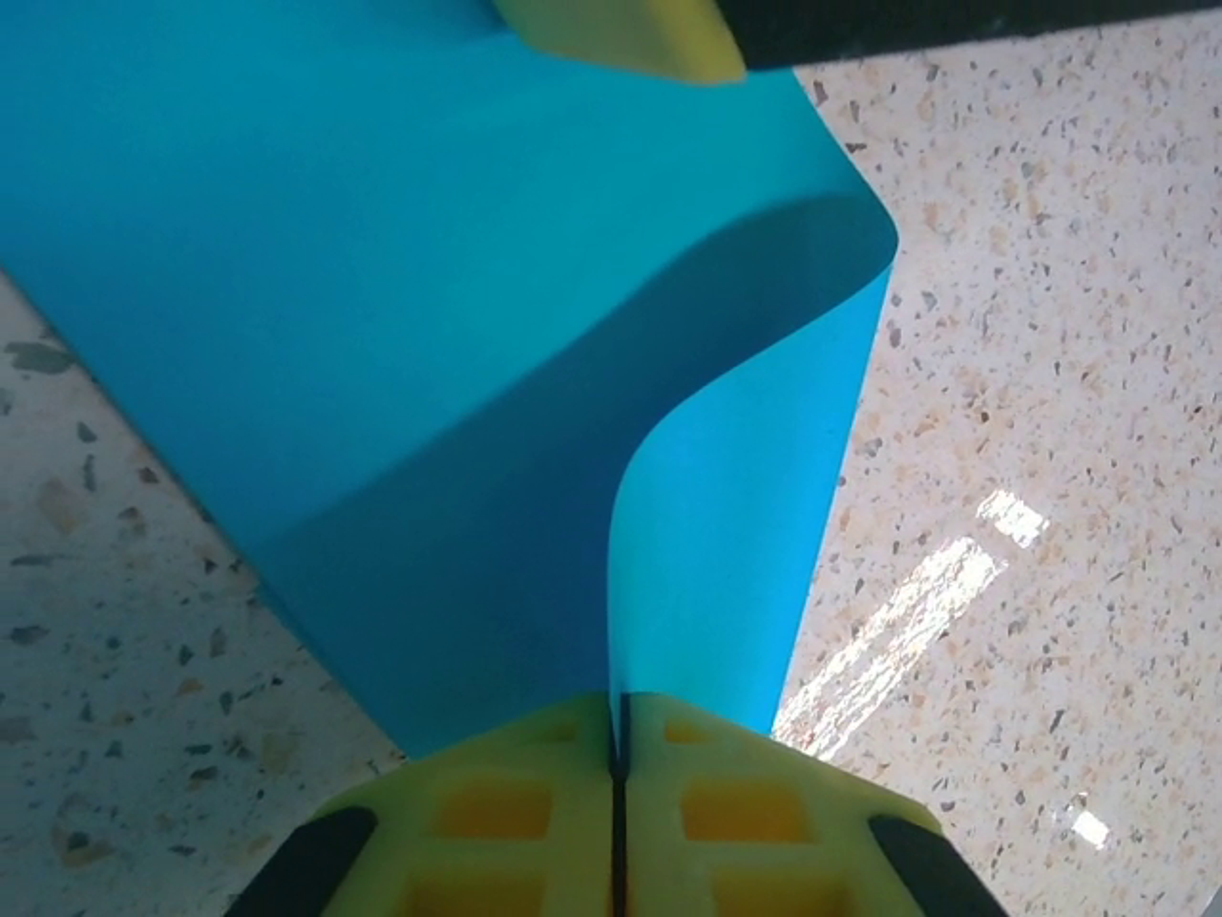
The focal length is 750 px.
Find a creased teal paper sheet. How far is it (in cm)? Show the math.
Pixel: (489, 329)
Edges: (98, 377), (862, 377)
Apparent size = 862 − 98 = 764 px
Real size ≈ 10.2 cm
Distance = focal length × real size / apparent size = 750 × 10.2 / 764 = 10.0 cm
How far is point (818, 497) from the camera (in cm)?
11.6
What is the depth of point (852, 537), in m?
0.124
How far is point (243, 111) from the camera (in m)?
0.077
